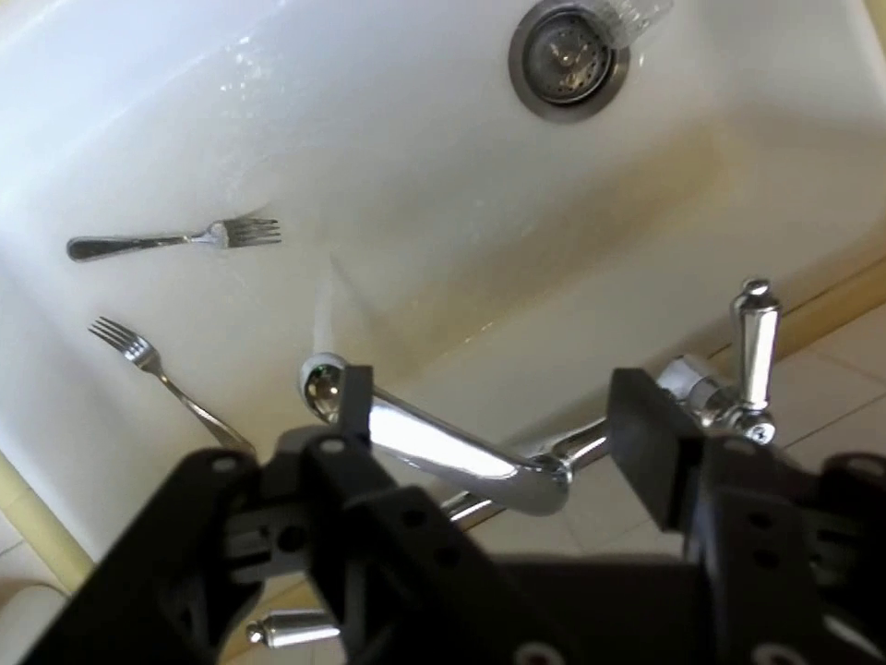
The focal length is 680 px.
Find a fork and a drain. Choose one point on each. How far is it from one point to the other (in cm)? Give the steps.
Fork: pixel (139, 352), depth ≈ 68.0 cm
Drain: pixel (566, 66), depth ≈ 61.7 cm
Gap in the image plane ≈ 48.6 cm
Depth gap = 68.0 - 61.7 = 6.3 cm
Distance = √(gap in the image plane² + depth gap²) = √(48.6² + 6.3²) = 49.0 cm
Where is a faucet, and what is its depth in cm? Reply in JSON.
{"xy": [517, 478], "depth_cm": 34.6}
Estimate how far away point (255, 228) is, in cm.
65.4
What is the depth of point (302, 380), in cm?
31.3
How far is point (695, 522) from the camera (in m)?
0.112
